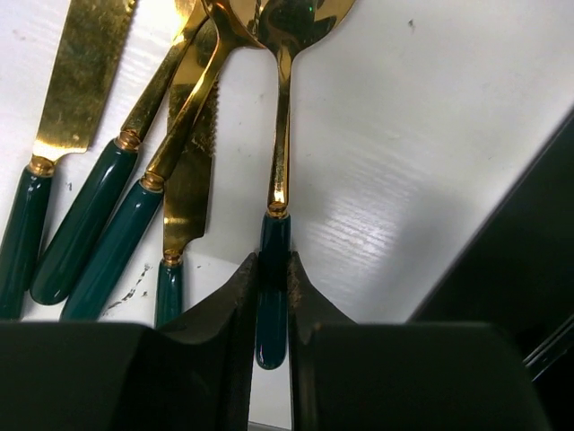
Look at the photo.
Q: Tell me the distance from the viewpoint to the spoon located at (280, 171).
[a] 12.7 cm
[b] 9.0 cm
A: a
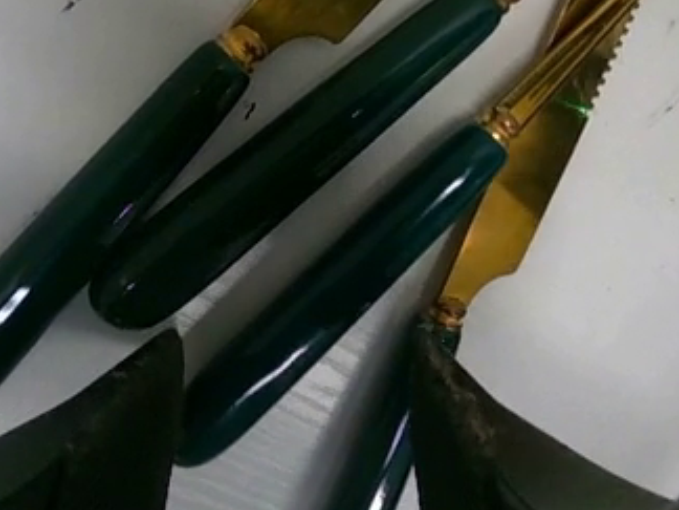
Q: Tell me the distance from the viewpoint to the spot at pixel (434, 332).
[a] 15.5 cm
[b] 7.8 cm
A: a
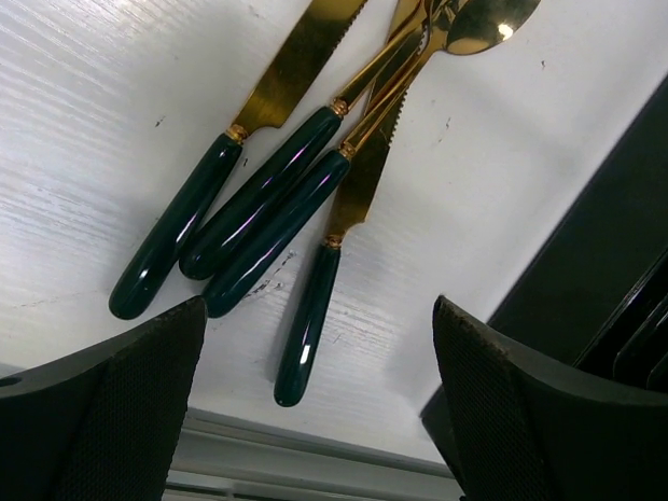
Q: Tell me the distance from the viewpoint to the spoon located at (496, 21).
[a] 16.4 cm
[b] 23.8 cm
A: a
